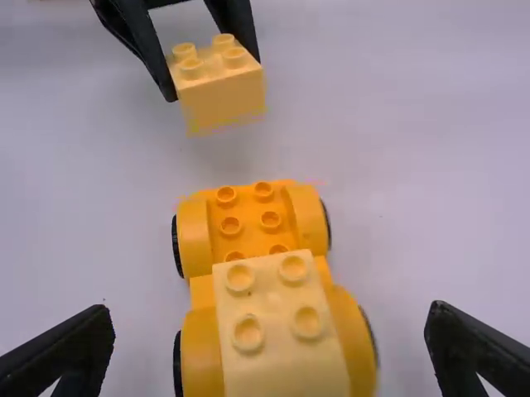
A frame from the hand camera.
Which gripper-frame move puts the fingers right at the paler yellow block at (218, 78), in centimetres?
left by 1.8 centimeters, then up by 6.2 centimeters, then forward by 5.0 centimeters
